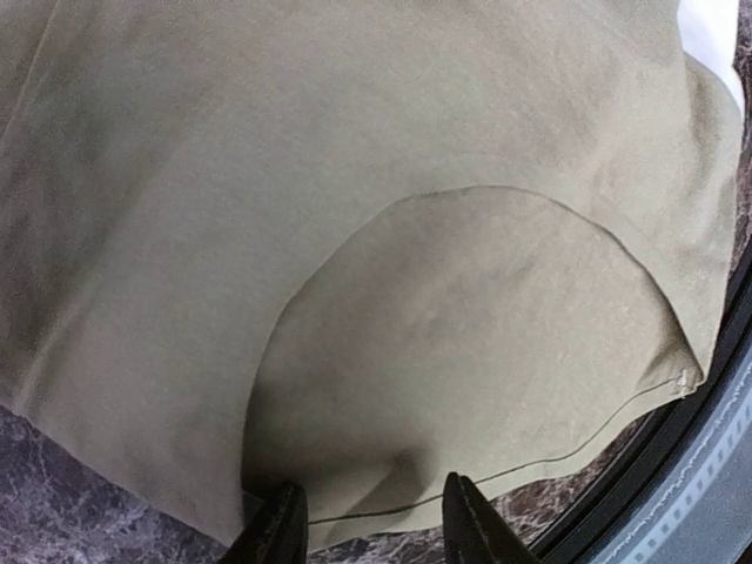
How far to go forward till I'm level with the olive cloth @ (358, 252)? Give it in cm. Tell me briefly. The olive cloth is 1.9 cm ahead.
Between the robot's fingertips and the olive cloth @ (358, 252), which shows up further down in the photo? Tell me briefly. In the photo, the robot's fingertips appear further down.
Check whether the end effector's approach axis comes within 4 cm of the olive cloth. No
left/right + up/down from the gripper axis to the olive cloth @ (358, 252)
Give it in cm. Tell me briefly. You'd move 0.4 cm to the left and 5.8 cm up.
